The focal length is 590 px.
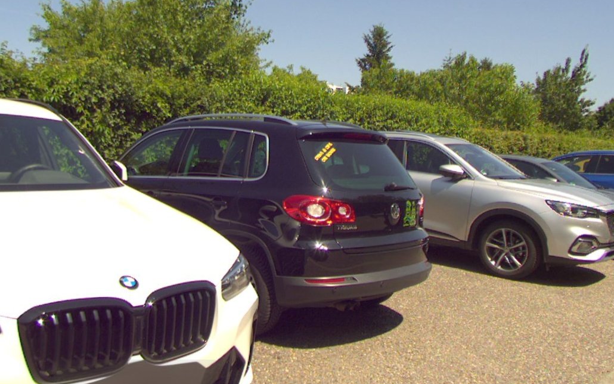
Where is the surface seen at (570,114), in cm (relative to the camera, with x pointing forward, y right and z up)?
(3311, 1369, 399)

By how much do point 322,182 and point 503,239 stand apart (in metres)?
3.95

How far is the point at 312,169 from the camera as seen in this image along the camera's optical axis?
14.1ft

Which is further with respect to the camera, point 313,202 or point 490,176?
point 490,176

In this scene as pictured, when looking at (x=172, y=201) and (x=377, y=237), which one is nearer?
(x=172, y=201)

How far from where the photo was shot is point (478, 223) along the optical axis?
765cm

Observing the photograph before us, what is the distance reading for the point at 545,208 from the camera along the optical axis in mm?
7181

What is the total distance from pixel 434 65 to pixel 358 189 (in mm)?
19362

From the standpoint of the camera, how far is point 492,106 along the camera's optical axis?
20671 mm

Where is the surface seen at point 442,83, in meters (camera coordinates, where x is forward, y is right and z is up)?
(22.01, 4.80, 3.79)

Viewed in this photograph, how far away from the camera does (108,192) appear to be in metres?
3.29

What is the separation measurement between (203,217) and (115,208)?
479 mm

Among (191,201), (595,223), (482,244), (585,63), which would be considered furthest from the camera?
(585,63)

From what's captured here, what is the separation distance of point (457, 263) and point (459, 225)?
547mm

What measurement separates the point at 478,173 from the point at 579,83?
27968mm

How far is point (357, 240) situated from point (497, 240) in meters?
4.09

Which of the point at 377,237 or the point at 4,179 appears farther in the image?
the point at 377,237

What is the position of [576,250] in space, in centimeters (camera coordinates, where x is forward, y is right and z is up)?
(702, 294, -61)

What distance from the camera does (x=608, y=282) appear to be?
7442 mm

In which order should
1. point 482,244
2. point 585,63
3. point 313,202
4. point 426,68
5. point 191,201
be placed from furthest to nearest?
1. point 585,63
2. point 426,68
3. point 482,244
4. point 313,202
5. point 191,201

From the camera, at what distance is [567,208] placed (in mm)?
7094

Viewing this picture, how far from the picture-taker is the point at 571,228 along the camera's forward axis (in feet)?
23.3

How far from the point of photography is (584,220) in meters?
7.02
